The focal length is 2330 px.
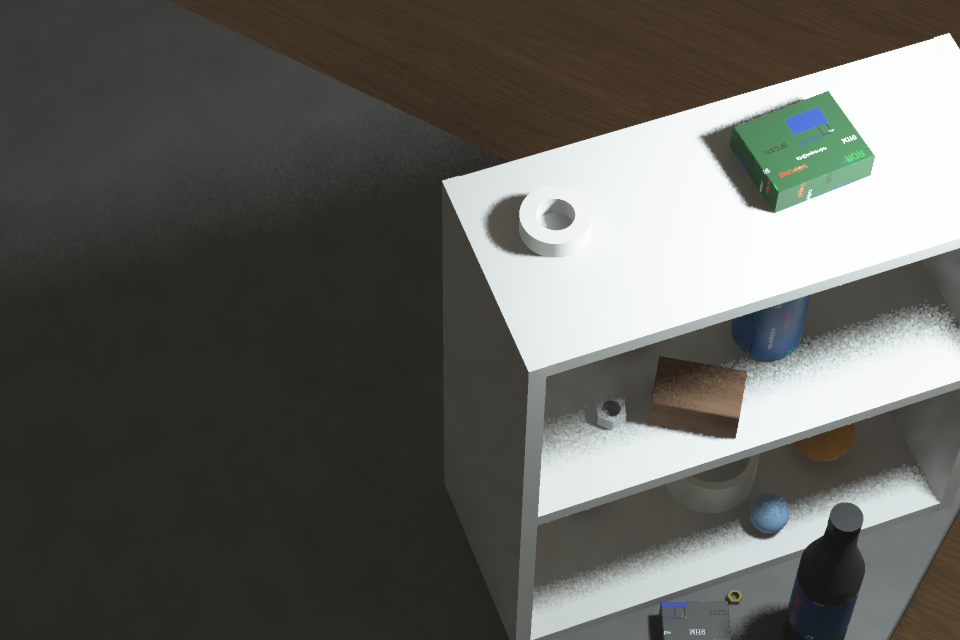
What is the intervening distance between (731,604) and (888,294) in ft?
1.146

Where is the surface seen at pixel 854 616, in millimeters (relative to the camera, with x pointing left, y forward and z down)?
(-367, 2285, 290)

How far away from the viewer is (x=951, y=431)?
2256 millimetres

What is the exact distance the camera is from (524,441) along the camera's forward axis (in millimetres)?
1931

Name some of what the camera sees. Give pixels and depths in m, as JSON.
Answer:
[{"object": "box", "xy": [801, 151], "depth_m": 1.929}, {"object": "block", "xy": [697, 397], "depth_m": 2.074}]

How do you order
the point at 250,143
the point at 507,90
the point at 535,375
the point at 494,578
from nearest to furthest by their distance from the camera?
1. the point at 535,375
2. the point at 494,578
3. the point at 250,143
4. the point at 507,90

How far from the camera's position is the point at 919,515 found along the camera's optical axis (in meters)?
2.346

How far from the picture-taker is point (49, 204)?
2.555m

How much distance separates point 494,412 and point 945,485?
0.544m

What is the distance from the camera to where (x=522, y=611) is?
2.190 m

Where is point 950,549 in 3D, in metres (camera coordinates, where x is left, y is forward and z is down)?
(-0.627, 3.109, 0.306)

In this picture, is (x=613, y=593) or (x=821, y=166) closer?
(x=821, y=166)

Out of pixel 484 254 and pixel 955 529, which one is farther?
pixel 955 529

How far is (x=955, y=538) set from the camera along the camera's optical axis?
311.8 cm

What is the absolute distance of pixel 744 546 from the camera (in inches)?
90.95

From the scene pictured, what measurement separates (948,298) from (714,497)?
0.313 m

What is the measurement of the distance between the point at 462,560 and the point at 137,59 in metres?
0.744

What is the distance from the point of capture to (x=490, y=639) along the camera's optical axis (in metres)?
2.268
